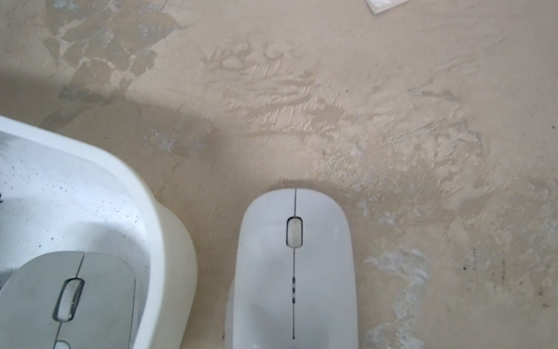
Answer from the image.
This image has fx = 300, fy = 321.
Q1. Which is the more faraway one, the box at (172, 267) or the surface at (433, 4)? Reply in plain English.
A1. Of the box at (172, 267) and the surface at (433, 4), the one farther from the camera is the surface at (433, 4).

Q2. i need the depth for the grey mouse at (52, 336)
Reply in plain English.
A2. Measured from the camera, the grey mouse at (52, 336) is 0.124 m away.

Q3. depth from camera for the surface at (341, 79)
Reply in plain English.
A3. The surface at (341, 79) appears at a camera distance of 0.193 m.

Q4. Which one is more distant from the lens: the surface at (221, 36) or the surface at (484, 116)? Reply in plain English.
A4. Measured from the camera, the farther of the surface at (221, 36) and the surface at (484, 116) is the surface at (221, 36).

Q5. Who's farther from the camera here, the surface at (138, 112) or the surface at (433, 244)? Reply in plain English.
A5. From the camera's viewpoint, the farther of the surface at (138, 112) and the surface at (433, 244) is the surface at (138, 112).

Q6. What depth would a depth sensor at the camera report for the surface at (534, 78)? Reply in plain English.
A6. The distance between the lens and the surface at (534, 78) is 0.179 m.

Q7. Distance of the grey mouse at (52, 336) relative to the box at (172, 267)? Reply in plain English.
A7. A string stretched from the box at (172, 267) to the grey mouse at (52, 336) would measure 0.065 m.

